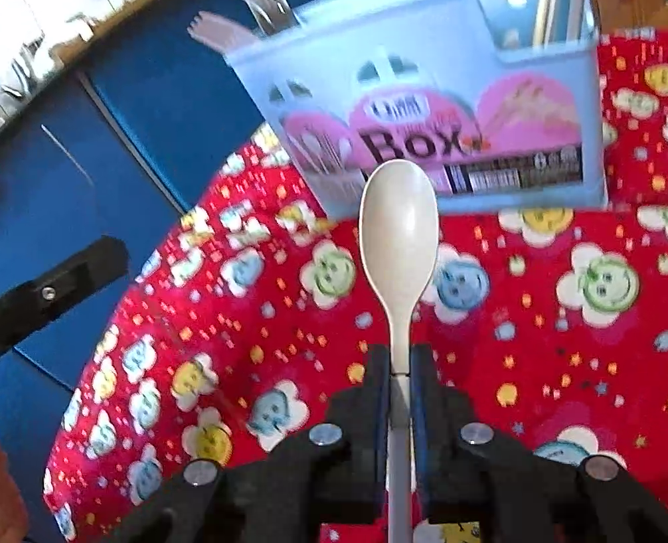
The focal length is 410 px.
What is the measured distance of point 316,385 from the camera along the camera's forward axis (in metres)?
0.205

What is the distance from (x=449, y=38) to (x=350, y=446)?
0.154 metres

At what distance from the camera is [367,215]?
0.150 m

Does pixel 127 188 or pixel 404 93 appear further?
pixel 127 188

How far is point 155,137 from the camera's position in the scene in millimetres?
595

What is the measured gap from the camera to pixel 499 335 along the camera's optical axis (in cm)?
17.2

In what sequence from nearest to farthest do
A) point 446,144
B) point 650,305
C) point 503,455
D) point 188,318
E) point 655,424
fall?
point 503,455
point 655,424
point 650,305
point 446,144
point 188,318

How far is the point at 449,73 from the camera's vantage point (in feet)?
0.518

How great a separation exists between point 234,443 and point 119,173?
534 millimetres

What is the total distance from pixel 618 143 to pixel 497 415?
201 millimetres

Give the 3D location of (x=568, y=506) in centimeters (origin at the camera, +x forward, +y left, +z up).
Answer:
(6.0, -4.3, -4.7)

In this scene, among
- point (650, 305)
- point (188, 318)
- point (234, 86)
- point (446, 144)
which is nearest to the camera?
point (650, 305)

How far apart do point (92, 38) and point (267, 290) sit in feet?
1.594

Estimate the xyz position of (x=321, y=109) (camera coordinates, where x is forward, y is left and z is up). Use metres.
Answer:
(0.202, 0.008, 0.084)

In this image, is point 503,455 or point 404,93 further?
point 404,93

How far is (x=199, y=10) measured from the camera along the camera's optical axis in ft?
1.825

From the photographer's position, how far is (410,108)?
0.584 feet

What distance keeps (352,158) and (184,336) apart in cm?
17.3

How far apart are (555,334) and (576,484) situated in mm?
108

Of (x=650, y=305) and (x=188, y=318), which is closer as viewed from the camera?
(x=650, y=305)

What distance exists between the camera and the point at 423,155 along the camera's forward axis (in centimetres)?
20.1

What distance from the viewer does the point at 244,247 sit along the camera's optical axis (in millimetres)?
309

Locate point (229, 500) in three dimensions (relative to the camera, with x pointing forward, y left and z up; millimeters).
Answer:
(69, 22, -44)
